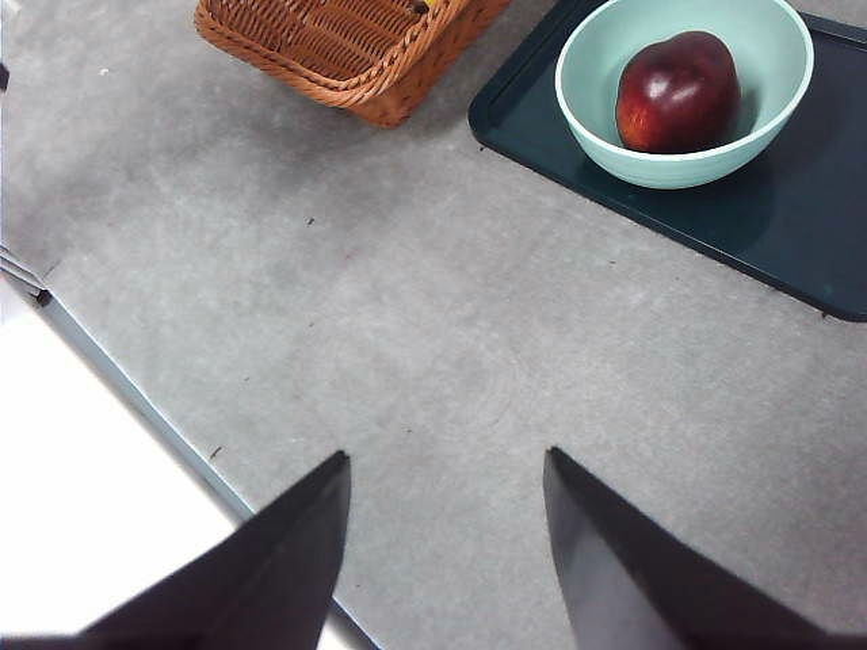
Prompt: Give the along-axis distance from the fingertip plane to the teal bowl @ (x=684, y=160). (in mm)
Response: 188 mm

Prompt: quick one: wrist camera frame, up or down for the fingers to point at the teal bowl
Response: up

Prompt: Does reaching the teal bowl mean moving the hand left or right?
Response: right

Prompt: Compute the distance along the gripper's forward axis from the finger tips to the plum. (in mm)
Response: 216 mm

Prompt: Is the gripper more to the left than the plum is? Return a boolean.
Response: true

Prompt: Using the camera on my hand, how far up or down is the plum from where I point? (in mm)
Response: up: 70 mm

